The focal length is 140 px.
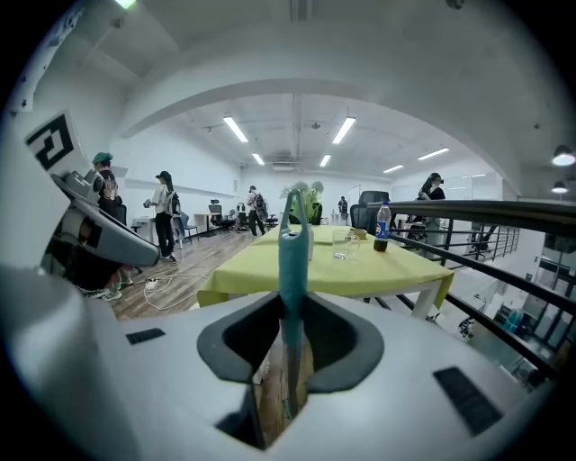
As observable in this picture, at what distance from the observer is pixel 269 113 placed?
2870mm

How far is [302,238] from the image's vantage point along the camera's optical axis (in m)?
0.10

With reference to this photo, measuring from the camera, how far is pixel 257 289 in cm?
33.9

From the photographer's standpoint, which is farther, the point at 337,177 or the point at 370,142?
the point at 337,177

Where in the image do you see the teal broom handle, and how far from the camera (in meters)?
(292, 248), 0.095 meters

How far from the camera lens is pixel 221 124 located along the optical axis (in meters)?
2.95

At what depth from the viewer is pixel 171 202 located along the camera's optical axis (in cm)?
203.4

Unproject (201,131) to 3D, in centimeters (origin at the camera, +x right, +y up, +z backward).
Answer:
(-261.7, 273.2, -298.2)

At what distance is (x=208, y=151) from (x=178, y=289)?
14.299ft

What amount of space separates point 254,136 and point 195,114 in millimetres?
2046

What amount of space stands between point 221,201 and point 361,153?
5.87 metres

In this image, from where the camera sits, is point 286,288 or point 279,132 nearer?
point 286,288

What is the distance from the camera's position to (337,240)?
0.48 metres

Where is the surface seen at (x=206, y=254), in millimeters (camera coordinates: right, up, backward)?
(-1784, -584, -2518)

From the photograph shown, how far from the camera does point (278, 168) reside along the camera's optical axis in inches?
233.01

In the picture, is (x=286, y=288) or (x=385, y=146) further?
(x=385, y=146)

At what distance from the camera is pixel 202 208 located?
4.03 m

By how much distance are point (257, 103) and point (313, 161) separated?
3.79 m

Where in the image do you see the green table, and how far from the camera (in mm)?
[360, 275], 358 mm
